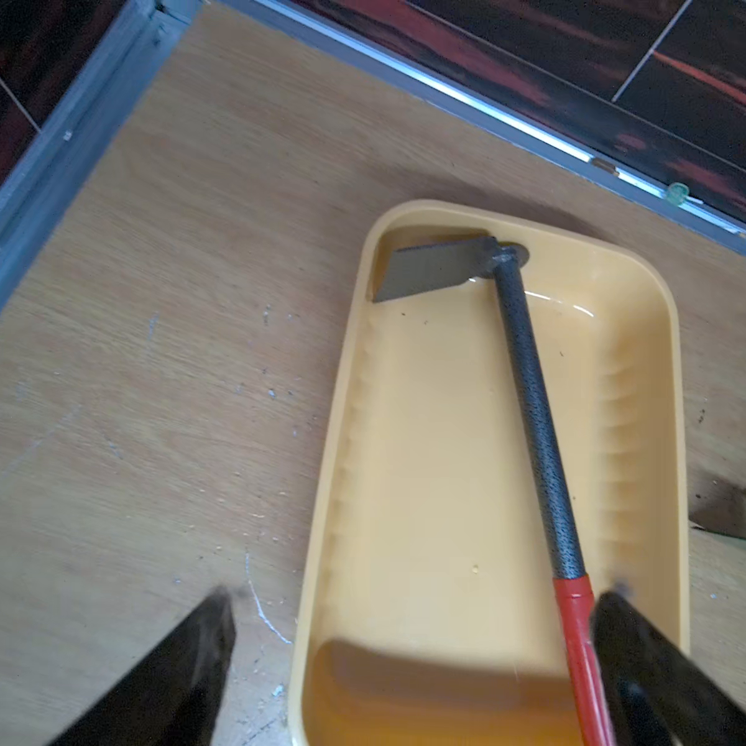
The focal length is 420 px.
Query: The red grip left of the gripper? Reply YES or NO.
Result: NO
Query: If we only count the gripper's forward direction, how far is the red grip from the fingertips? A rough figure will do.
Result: Approx. 5 inches
